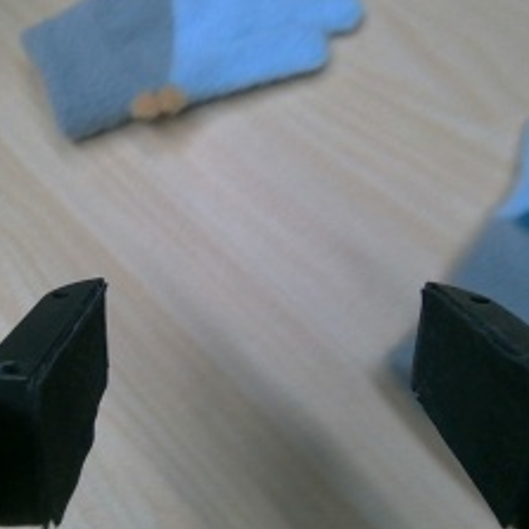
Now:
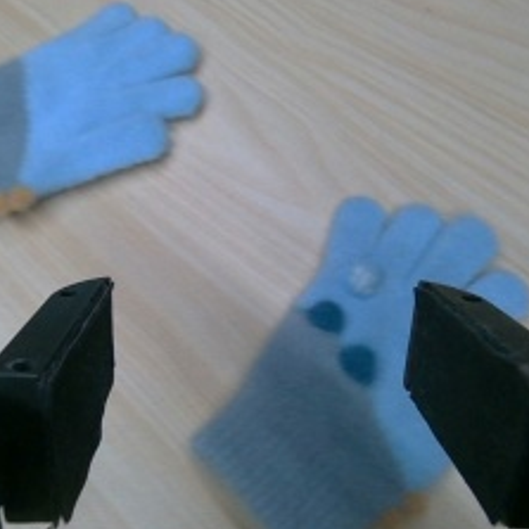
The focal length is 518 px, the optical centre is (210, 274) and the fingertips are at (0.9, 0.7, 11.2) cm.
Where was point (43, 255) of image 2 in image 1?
[191, 164]
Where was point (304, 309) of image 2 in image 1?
[510, 218]
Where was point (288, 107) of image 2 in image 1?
[457, 26]
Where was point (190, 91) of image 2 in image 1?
[351, 6]
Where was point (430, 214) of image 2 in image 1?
out of view
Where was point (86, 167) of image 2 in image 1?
[241, 73]
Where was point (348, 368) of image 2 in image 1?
out of view
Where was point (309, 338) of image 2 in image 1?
[523, 247]
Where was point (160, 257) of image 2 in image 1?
[325, 169]
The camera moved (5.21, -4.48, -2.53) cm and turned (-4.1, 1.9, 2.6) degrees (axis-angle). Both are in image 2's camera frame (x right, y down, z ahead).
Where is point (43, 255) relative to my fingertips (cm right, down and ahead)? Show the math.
Same point in image 1: (191, 164)
Lens distortion: small
With the camera's turn undone = (191, 164) rotated by (4.1, -1.9, -2.6) degrees = (167, 126)
Shift in y = 126 − 255 = -129 px
Pixels from centre = 126 − 274 = -148 px
Depth = (focal length × move down − pixels from centre × move ahead) / shift = (518 × (-4.48) − (-148) × (-2.53)) / (-129) = (-2320.64 − 374.44) / (-129) = -2695.08 / (-129) = 20.9 cm
Right of the camera = (x − centre x) × depth / focal length = (43 − 210) × 20.9 / 518 = -6.7 cm
Down from the camera = (y − centre y) × depth / focal length = (255 − 274) × 20.9 / 518 = -0.8 cm
From the fingertips = (right, down, depth) − fingertips = (-6.7, -0.8, 20.9) − (0.9, 0.7, 11.2) = (-7.6, -1.5, 9.7) cm
Between the fingers? no
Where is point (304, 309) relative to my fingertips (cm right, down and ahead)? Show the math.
Same point in image 1: (510, 218)
Lens distortion: small
With the camera's turn undone = (510, 218) rotated by (4.1, -1.9, -2.6) degrees = (487, 168)
Shift in x = 487 − 304 = 183 px
Pixels from centre = 487 − 210 = 277 px
Depth = (focal length × move right − pixels from centre × move ahead) / shift = (518 × 5.21 − 277 × (-2.53)) / 183 = (2698.78 − (-700.81)) / 183 = 3399.59 / 183 = 18.6 cm
Right of the camera = (x − centre x) × depth / focal length = (304 − 210) × 18.6 / 518 = 3.4 cm
Down from the camera = (y − centre y) × depth / focal length = (309 − 274) × 18.6 / 518 = 1.3 cm
From the fingertips = (right, down, depth) − fingertips = (3.4, 1.3, 18.6) − (0.9, 0.7, 11.2) = (2.5, 0.6, 7.4) cm
Between the fingers? no
